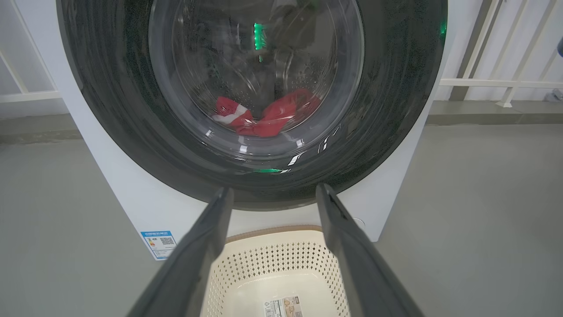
Question: How far do you reckon the white railing located at (497, 81) is from the spot at pixel (336, 70)? In mm, please.
Answer: 1510 millimeters

Question: I'm trying to figure out how much farther back the white railing located at (497, 81) is than the spot at pixel (478, 166). Any idea? In mm, please.
Answer: 344 millimeters

Question: What's the as-the-crow-flies distance from the spot at pixel (213, 188) to the spot at pixel (240, 184)? In mm, please.
Answer: 45 millimeters

Question: Say whether the spot at pixel (213, 188) sits closer to the lens than the spot at pixel (413, 232) does.
Answer: Yes

Question: Camera-to-spot at pixel (85, 241) range? In mm, please.
Answer: 593 millimeters

Question: distance from camera to the spot at pixel (273, 193)? In mm, please.
Answer: 375 millimeters

Question: How far does the spot at pixel (85, 241) sit from the spot at pixel (413, 232)? In mm, please.
Answer: 940 millimeters

